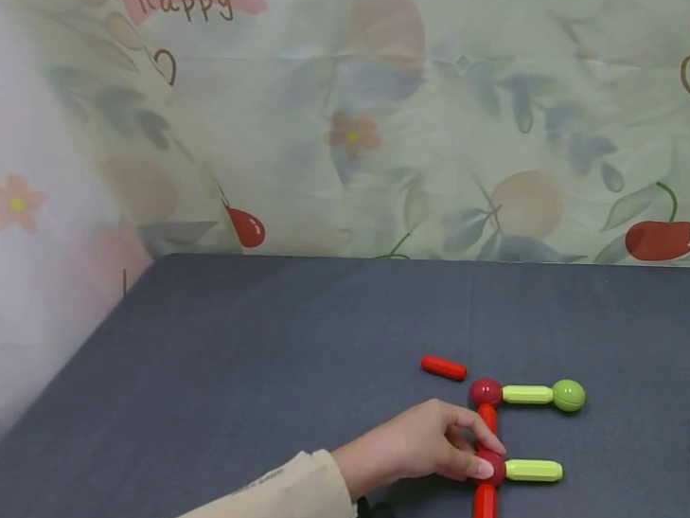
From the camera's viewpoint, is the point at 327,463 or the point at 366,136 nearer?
the point at 327,463

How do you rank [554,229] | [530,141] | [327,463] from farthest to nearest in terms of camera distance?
[554,229]
[530,141]
[327,463]

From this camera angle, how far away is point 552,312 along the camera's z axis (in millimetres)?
575

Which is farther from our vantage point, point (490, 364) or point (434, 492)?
point (490, 364)

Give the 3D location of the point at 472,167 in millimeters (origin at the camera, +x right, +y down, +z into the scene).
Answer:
(167, -135, 601)

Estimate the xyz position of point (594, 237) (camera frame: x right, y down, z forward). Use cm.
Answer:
(34.7, -3.4, 60.7)

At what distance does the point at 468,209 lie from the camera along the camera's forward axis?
65.2cm

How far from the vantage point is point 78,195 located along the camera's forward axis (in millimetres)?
642

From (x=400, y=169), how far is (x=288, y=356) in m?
0.303

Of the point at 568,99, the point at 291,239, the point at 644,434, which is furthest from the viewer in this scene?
the point at 291,239

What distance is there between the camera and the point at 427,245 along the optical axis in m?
0.709

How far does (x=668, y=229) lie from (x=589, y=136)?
0.191 meters

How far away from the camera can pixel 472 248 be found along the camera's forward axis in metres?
0.695

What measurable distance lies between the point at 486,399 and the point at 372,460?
0.174 metres

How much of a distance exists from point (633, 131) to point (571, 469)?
0.415m

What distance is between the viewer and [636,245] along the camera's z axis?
599 mm

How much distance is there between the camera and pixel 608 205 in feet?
1.863

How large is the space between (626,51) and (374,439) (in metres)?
0.488

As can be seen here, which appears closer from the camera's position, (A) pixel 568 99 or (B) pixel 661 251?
(A) pixel 568 99

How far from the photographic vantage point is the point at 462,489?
0.440 m

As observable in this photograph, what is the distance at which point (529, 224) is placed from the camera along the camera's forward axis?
2.097 feet

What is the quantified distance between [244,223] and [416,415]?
0.443 m

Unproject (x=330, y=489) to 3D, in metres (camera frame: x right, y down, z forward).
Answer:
(-0.009, 0.180, 0.342)
